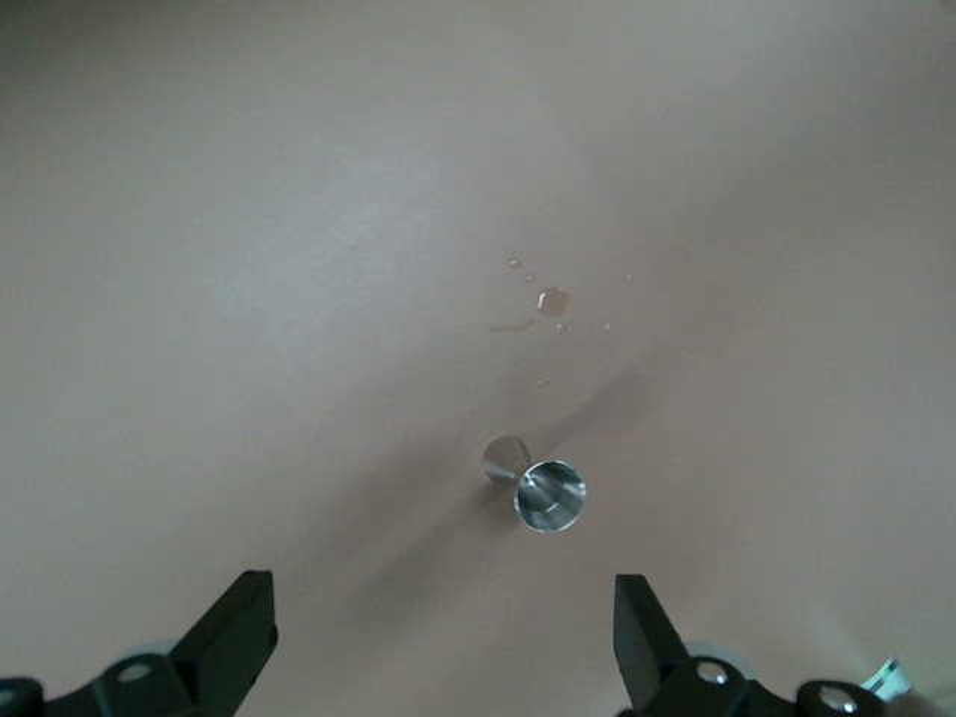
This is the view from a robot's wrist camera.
Measured at the fingertips, my distance to the jigger at (545,489) is 25 centimetres.
